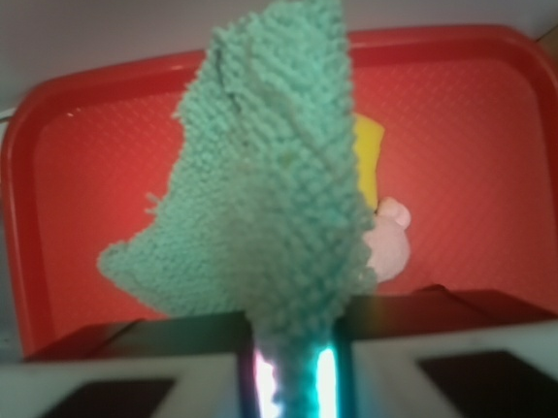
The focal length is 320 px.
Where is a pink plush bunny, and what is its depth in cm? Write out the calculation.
Location: (389, 244)
Edges: (385, 280), (387, 198)
Size in the image = sqrt((387 - 385)^2 + (280 - 198)^2) = 82 px
Real size ≈ 5.1 cm
Distance = focal length * real size / size in the image = 320 * 5.1 / 82 = 19.9 cm
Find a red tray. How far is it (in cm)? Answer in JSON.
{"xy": [471, 105], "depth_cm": 22.3}
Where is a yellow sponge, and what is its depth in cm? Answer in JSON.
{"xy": [370, 133], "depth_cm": 18.9}
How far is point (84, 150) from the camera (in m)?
0.217
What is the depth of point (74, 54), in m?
0.188
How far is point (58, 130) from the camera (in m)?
0.216
